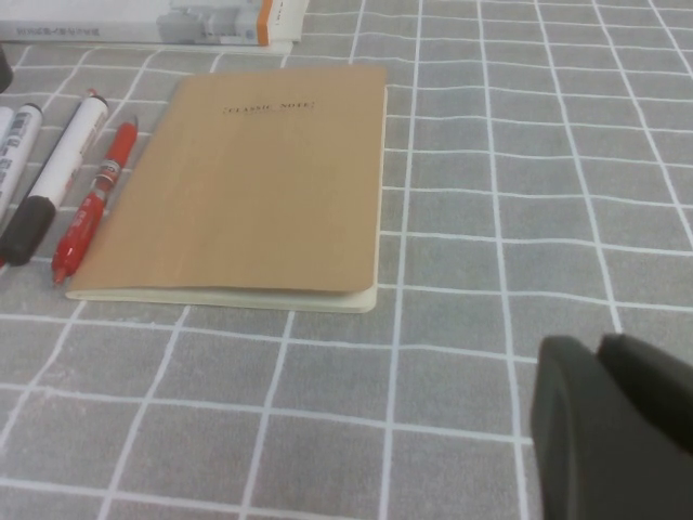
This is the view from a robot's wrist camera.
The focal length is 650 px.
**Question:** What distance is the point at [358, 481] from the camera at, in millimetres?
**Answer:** 234 millimetres

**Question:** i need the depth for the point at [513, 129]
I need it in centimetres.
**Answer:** 40.3 centimetres

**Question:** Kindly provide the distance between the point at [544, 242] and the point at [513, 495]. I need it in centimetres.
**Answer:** 14.0 centimetres

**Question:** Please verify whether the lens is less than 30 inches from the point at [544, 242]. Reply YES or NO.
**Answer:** YES

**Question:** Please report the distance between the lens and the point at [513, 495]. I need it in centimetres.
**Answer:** 22.9 centimetres

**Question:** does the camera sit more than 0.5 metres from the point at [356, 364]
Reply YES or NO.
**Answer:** NO

